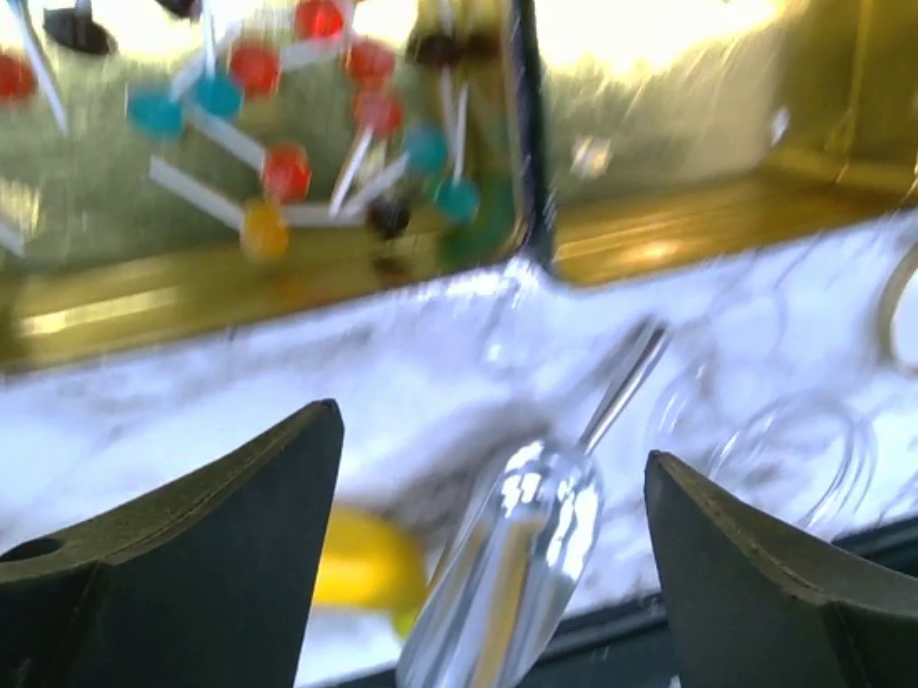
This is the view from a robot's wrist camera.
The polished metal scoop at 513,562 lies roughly 119 mm from the fingertips.
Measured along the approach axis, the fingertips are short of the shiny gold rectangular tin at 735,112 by 167 mm.
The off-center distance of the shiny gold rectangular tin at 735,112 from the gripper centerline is 94 mm right.
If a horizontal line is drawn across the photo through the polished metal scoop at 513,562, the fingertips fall above it.
